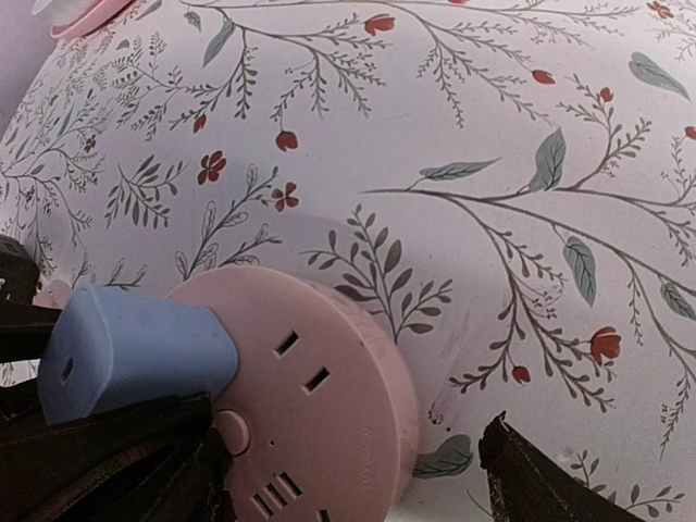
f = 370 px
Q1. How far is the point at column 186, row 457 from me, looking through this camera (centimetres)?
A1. 7.3 centimetres

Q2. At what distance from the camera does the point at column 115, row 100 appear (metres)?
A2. 0.207 metres

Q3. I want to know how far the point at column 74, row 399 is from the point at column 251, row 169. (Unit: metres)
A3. 0.115 metres

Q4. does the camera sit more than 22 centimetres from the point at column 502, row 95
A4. no

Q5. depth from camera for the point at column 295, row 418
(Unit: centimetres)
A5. 9.0 centimetres

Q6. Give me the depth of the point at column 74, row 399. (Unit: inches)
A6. 2.5 inches

